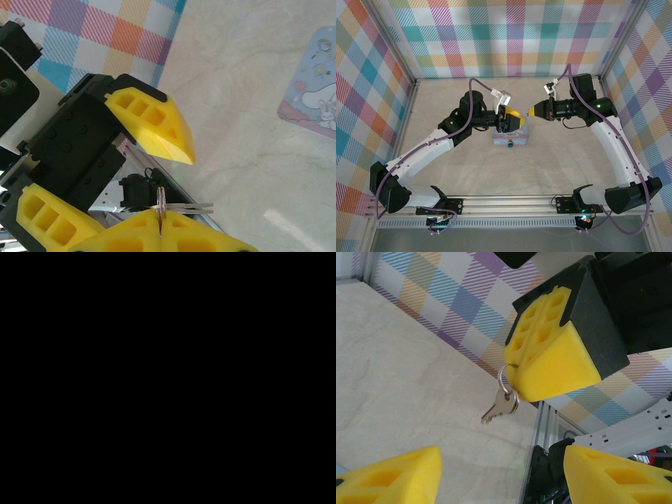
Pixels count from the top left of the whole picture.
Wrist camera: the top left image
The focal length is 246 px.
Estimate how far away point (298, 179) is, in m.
0.38
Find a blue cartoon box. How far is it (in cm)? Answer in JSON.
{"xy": [328, 87], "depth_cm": 29.7}
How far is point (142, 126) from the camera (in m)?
0.14
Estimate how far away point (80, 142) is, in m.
0.17
